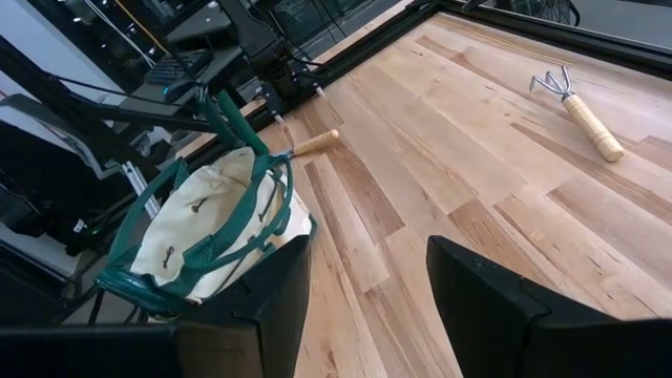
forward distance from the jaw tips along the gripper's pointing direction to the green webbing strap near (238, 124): 10.3 inches.
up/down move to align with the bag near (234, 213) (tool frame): 3.1 inches down.
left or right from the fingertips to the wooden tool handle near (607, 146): Right.
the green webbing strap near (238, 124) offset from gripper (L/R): 4.7 inches left.
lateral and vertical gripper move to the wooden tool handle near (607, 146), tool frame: 9.8 inches right, then 0.8 inches down.
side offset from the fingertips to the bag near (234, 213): 4.5 inches left.
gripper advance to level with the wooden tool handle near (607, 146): 9.0 inches.
